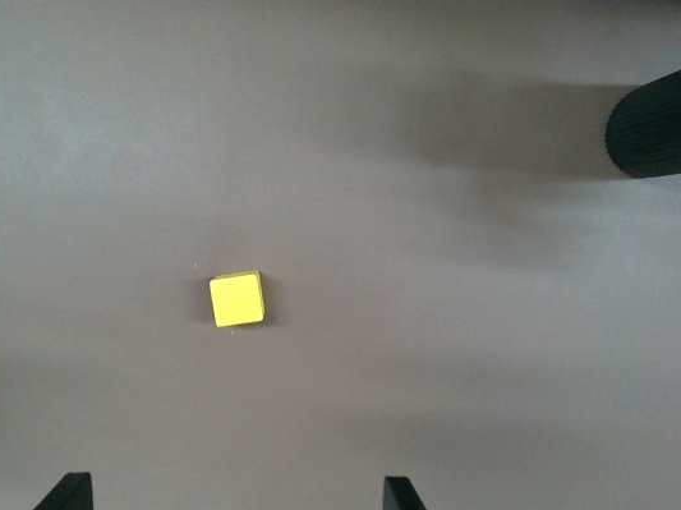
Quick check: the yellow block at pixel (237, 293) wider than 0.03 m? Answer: Yes.
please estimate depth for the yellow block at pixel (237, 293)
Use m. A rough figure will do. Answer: 0.51 m from the camera.
